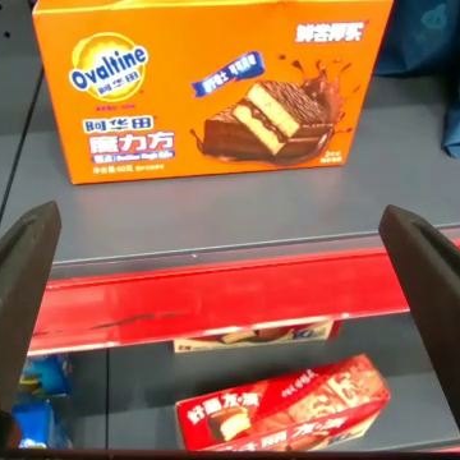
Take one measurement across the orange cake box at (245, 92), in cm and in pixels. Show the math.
Physical size ~ 18.0 cm
Edge pixels: (50, 92), (364, 92)
Size in pixels = 364 - 50 = 314 px
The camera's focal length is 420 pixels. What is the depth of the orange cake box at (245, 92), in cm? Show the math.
Depth = focal length * physical size / size in pixels = 420 * 18.0 / 314 = 24.1 cm
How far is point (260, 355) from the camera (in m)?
0.635
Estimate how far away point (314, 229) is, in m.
0.236
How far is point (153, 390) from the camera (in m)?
0.602
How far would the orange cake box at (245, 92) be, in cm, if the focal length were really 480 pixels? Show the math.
Depth = focal length * physical size / size in pixels = 480 * 18.0 / 314 = 27.5 cm
